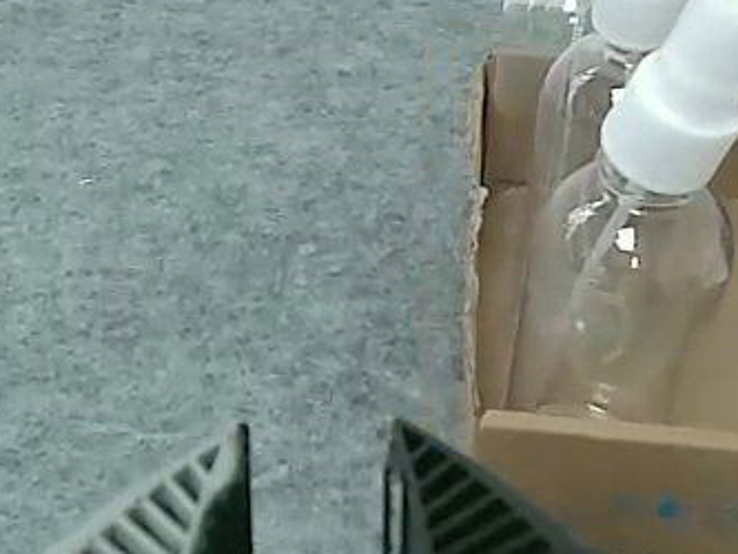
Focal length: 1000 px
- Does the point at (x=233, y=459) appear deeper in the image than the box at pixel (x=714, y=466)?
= nope
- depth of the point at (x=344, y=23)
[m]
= 0.423
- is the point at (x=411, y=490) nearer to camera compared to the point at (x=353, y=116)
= yep
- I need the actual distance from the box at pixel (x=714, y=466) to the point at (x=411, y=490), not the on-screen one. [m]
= 0.124
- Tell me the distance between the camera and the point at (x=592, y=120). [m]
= 0.250
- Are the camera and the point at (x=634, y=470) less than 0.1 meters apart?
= nope
